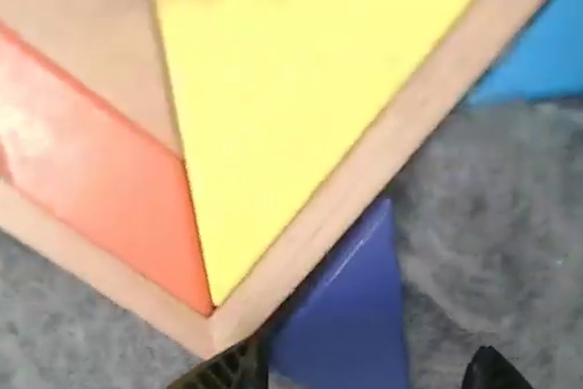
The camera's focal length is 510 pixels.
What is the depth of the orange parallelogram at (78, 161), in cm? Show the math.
Real size ≈ 2.5 cm
Edge pixels: (44, 207), (116, 110)
Size in pixels = √((116 - 44)² + (207 - 110)²) = 121 px
Distance from the camera = focal length · real size / size in pixels = 510 · 2.5 / 121 = 10.5 cm
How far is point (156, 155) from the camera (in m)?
0.102
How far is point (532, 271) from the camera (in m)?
0.122
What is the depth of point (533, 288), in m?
0.123
